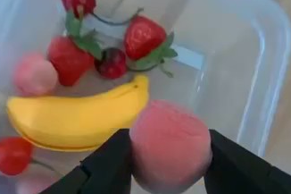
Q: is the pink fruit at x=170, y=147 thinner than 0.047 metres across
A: yep
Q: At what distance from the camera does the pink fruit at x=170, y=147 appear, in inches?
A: Roughly 3.5 inches.
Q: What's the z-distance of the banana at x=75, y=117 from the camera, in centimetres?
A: About 16.3 centimetres.
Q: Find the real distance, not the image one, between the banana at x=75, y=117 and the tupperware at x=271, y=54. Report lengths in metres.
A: Best guess: 0.171 metres.
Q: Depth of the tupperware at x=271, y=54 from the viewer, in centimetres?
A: Estimated at 24.0 centimetres.
